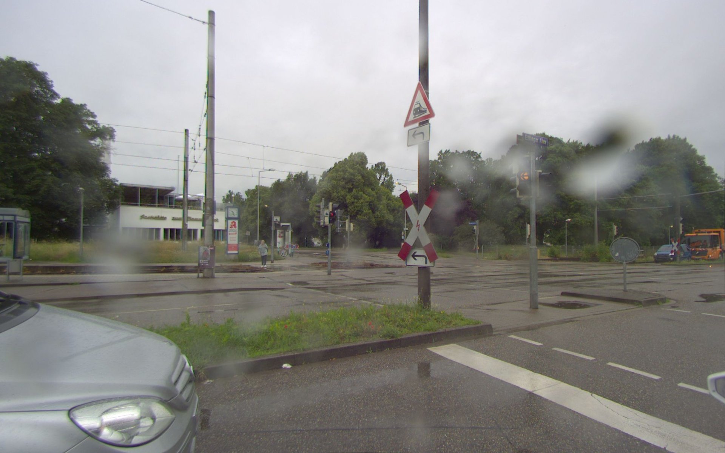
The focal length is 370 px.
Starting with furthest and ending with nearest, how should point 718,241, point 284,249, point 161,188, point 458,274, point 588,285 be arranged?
point 161,188 > point 718,241 > point 284,249 > point 588,285 > point 458,274

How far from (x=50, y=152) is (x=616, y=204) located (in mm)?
70900

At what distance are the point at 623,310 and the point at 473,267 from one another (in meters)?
3.74

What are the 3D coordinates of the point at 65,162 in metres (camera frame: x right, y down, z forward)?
(-30.49, -6.57, 37.80)

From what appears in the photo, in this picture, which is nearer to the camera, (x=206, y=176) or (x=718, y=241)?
(x=206, y=176)

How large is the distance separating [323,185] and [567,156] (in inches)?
1418

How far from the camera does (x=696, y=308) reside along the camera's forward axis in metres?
7.93

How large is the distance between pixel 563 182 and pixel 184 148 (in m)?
51.6

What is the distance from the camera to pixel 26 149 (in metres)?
36.2

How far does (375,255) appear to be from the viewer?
679 cm

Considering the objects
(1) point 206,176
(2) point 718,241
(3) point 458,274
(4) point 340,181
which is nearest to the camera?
(3) point 458,274

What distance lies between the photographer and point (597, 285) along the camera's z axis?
33.9 feet

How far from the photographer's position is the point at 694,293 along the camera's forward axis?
944cm

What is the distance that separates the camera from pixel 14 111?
34194 mm

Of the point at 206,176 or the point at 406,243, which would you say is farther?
the point at 206,176

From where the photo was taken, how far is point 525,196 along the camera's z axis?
8136mm

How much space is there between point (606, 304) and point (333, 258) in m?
20.7

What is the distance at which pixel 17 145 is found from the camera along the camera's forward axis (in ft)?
117

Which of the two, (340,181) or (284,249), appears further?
(340,181)

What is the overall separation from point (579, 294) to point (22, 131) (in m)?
47.8

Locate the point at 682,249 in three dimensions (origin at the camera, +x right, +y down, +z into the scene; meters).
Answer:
(30.46, 1.86, 35.71)

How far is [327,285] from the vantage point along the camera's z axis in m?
17.5

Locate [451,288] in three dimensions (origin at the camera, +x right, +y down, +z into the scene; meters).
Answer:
(1.49, 0.99, 6.45)
